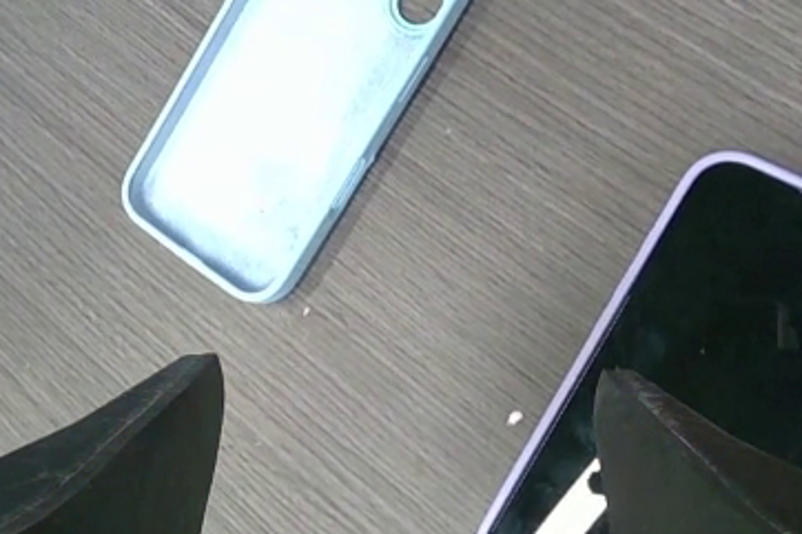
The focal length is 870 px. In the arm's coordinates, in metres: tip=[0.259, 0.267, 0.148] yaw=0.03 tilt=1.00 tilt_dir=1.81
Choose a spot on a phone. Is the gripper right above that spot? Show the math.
Phone: pixel (774, 304)
Where the gripper would land: (540, 376)
Error right in the picture ≈ 0.069 m
Error up in the picture ≈ 0.021 m
Picture right, in the arm's axes = (cos(yaw), sin(yaw)) = (cos(0.03), sin(0.03)) = (1.000, 0.030)
Picture up, in the arm's axes = (-sin(yaw), cos(yaw)) = (-0.030, 1.000)
Move = error right · picture right + error up · picture up = 0.069 · (1.000, 0.030) + 0.021 · (-0.030, 1.000) = (0.068, 0.023) m
New position = tip + move = (0.259, 0.267) + (0.068, 0.023) = (0.327, 0.290) m
Distance to move = √(0.068² + 0.023²) = 0.072 m
Lined up (within 0.02 m)? 0.072 ≥ 0.02, so no
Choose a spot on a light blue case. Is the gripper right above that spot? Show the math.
Light blue case: pixel (306, 72)
Where the gripper would land: (540, 376)
Error right in the picture ≈ -0.079 m
Error up in the picture ≈ 0.104 m
Picture right, in the arm's axes = (cos(yaw), sin(yaw)) = (cos(0.03), sin(0.03)) = (1.000, 0.030)
Picture up, in the arm's axes = (-sin(yaw), cos(yaw)) = (-0.030, 1.000)
Move = error right · picture right + error up · picture up = -0.079 · (1.000, 0.030) + 0.104 · (-0.030, 1.000) = (-0.082, 0.102) m
New position = tip + move = (0.259, 0.267) + (-0.082, 0.102) = (0.177, 0.369) m
Distance to move = √((-0.082)² + 0.102²) = 0.131 m
Lined up (within 0.02 m)? 0.131 ≥ 0.02, so no
